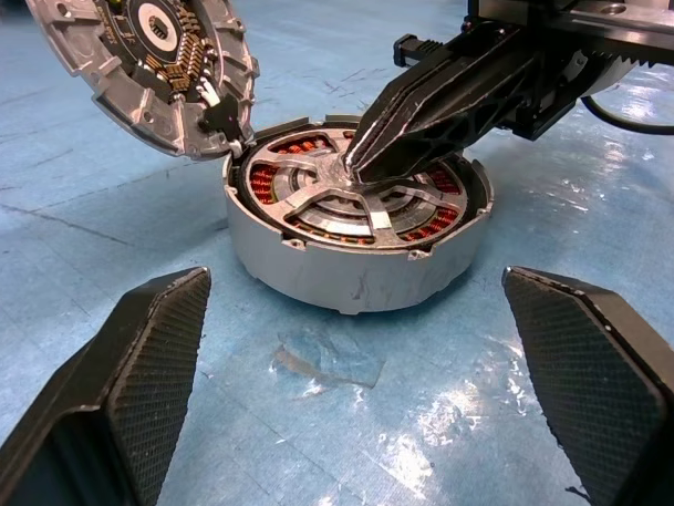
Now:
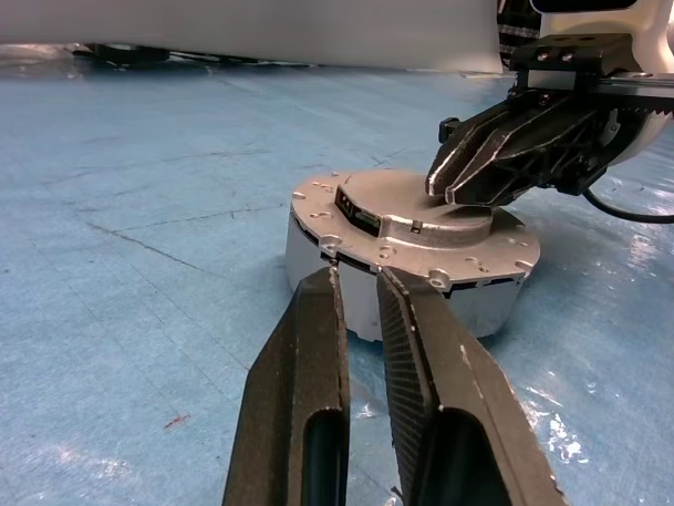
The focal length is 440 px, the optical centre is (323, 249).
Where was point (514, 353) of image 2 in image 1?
[473, 298]
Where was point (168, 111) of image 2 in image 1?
hidden
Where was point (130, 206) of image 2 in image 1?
[51, 178]
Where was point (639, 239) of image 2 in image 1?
[611, 147]
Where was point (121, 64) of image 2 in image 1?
hidden
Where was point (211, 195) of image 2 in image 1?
[144, 152]
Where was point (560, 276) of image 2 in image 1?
[526, 201]
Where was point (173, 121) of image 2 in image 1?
hidden
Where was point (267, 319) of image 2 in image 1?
hidden
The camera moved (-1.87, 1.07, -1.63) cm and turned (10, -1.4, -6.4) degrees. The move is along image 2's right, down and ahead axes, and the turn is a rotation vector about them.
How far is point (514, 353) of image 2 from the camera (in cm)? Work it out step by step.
Same point in image 1: (473, 298)
Lens distortion: small
With the camera's turn undone = (473, 298) rotated by (-10, 1.4, 6.4) degrees = (480, 397)
Shift in y = 397 - 353 = 44 px
Pixels from centre = 397 - 249 = 148 px
Depth = (focal length * move down - pixels from centre * move ahead) / shift = (440 * 1.07 - 148 * (-1.63)) / 44 = (470.8 - (-241.24)) / 44 = 712.04 / 44 = 16.2 cm
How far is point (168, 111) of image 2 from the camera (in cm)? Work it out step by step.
Same point in image 1: hidden, so can't triangulate
Depth by eye ≈ 38.1 cm
